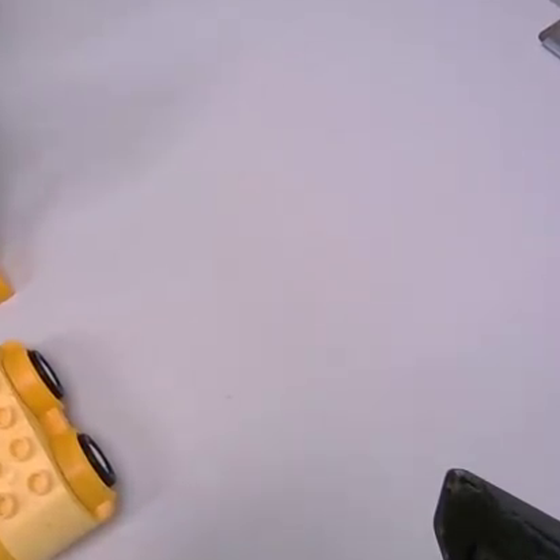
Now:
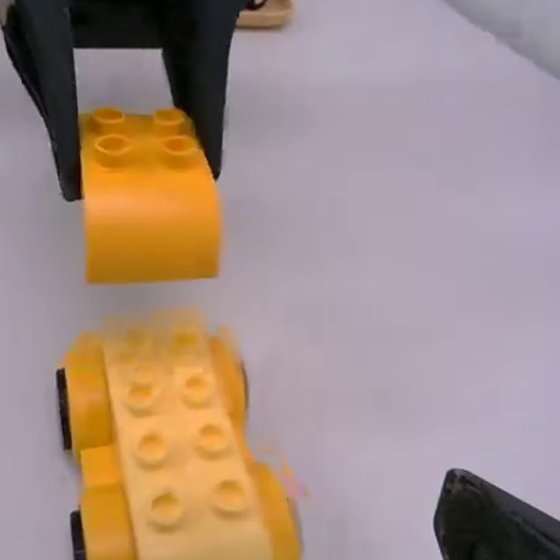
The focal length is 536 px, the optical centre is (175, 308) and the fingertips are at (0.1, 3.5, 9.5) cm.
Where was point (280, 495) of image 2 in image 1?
[80, 453]
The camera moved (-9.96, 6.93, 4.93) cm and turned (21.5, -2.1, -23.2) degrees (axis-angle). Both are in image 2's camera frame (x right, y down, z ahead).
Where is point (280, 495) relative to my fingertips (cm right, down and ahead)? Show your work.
Same point in image 1: (80, 453)
Lens distortion: small
Without the rotation = (80, 453) rotated by (-21.5, 2.1, 23.2) degrees = (-18, 638)
Parallax in x = -18 - 280 = -298 px
Pixels from centre = -18 - 175 = -193 px
Depth = (focal length · move right - pixels from centre · move ahead) / parallax = (536 · (-9.96) - (-193) · 4.93) / (-298) = (-5338.56 - (-951.49)) / (-298) = -4387.07 / (-298) = 14.7 cm
Right of the camera = (x - centre x) · depth / focal length = (280 - 175) · 14.7 / 536 = 2.9 cm
Down from the camera = (y - centre y) · depth / focal length = (495 - 308) · 14.7 / 536 = 5.1 cm
From the fingertips = (right, down, depth) - fingertips = (2.9, 5.1, 14.7) - (0.1, 3.5, 9.5) = (2.8, 1.6, 5.2) cm
Would the fingertips close on that exact spot? no
